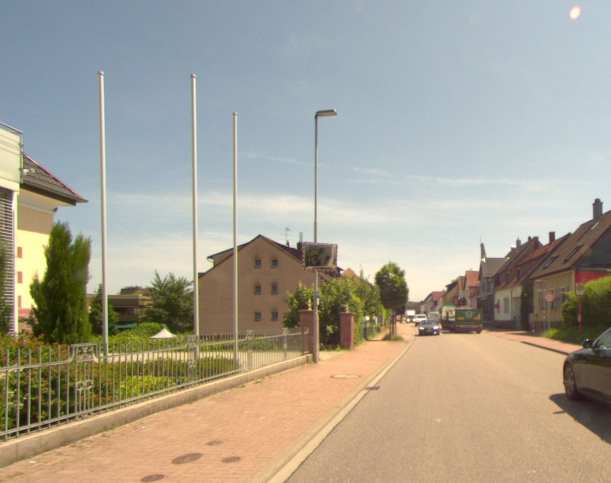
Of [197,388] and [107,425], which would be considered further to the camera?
[197,388]

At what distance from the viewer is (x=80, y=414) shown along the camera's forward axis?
6563 mm

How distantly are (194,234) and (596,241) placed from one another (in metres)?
26.3

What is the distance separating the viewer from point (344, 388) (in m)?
9.86

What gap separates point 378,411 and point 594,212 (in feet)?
108

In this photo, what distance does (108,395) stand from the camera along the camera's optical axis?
23.8 ft

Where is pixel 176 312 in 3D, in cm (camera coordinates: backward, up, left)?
(-7303, -1098, 1777)

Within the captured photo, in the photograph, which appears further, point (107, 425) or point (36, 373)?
point (36, 373)

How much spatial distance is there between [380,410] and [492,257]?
178 feet

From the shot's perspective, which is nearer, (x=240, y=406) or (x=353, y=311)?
(x=240, y=406)

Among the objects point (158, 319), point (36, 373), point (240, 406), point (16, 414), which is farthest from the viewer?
point (158, 319)

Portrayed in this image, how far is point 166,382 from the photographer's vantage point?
9908 mm

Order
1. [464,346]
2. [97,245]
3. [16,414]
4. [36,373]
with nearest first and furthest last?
[16,414] < [36,373] < [97,245] < [464,346]

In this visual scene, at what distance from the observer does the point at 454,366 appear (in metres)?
13.2

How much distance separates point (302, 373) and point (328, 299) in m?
9.29

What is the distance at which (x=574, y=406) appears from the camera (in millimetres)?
6528

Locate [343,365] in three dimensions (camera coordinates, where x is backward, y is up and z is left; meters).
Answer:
(-14.71, -4.12, -1.31)

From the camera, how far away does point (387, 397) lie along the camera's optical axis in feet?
28.8

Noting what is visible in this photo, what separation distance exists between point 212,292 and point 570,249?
3606cm

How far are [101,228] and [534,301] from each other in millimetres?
36704

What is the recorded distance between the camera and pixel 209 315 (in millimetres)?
50514

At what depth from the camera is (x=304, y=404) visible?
27.4 ft

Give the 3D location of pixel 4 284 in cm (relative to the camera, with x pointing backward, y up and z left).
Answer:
(-836, -76, 434)
